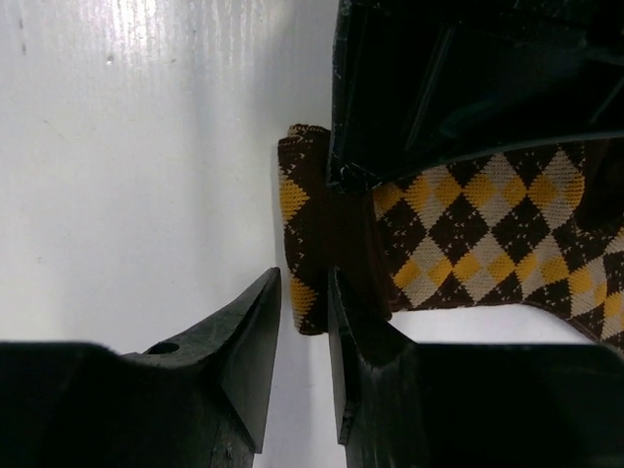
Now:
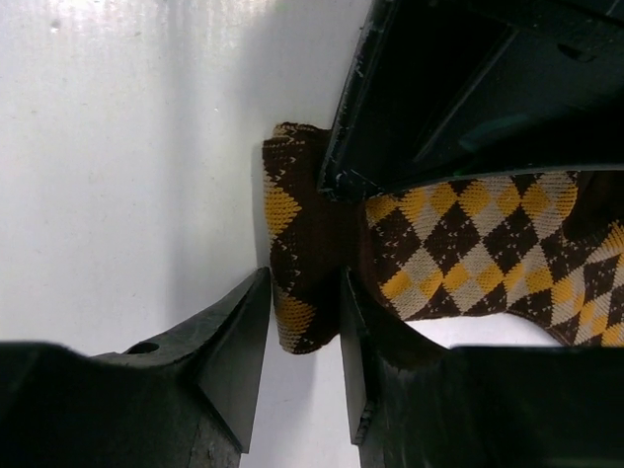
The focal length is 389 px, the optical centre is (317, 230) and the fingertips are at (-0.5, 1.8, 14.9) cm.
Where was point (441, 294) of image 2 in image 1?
[453, 283]
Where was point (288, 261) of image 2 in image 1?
[295, 244]
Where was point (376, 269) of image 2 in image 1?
[388, 259]
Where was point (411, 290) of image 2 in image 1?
[420, 278]
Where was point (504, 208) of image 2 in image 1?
[510, 199]
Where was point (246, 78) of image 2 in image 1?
[263, 90]
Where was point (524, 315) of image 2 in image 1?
[542, 306]
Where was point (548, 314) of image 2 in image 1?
[567, 305]
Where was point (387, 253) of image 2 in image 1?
[396, 242]
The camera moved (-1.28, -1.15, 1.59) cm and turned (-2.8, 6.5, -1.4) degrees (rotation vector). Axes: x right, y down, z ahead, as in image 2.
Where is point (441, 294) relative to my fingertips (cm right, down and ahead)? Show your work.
Same point in image 1: (453, 283)
Lens distortion: small
Corrected for the turn = (453, 283) rotated by (2.8, -6.5, 1.4) degrees = (404, 265)
Disparity in x = 404 - 441 = -37 px
Pixels from centre = 404 - 317 = 87 px
Depth = (focal length × move right - pixels from centre × move ahead) / disparity = (389 × (-1.28) - 87 × 1.59) / (-37) = (-497.92 - 138.33) / (-37) = -636.25 / (-37) = 17.2 cm
Right of the camera = (x - centre x) × depth / focal length = (441 - 317) × 17.2 / 389 = 5.5 cm
Down from the camera = (y - centre y) × depth / focal length = (294 - 230) × 17.2 / 389 = 2.8 cm
Offset = (right, down, depth) - fingertips = (5.5, 2.8, 17.2) - (-0.5, 1.8, 14.9) = (6.0, 1.0, 2.3) cm
Between the fingers? no
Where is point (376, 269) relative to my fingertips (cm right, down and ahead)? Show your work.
Same point in image 1: (388, 259)
Lens distortion: small
Corrected for the turn = (388, 259) rotated by (2.8, -6.5, 1.4) degrees = (343, 241)
Disparity in x = 343 - 376 = -33 px
Pixels from centre = 343 - 317 = 26 px
Depth = (focal length × move right - pixels from centre × move ahead) / disparity = (389 × (-1.28) - 26 × 1.59) / (-33) = (-497.92 - 41.34) / (-33) = -539.26 / (-33) = 16.3 cm
Right of the camera = (x - centre x) × depth / focal length = (376 - 317) × 16.3 / 389 = 2.5 cm
Down from the camera = (y - centre y) × depth / focal length = (269 - 230) × 16.3 / 389 = 1.6 cm
Offset = (right, down, depth) - fingertips = (2.5, 1.6, 16.3) - (-0.5, 1.8, 14.9) = (3.0, -0.2, 1.4) cm
Between the fingers? maybe
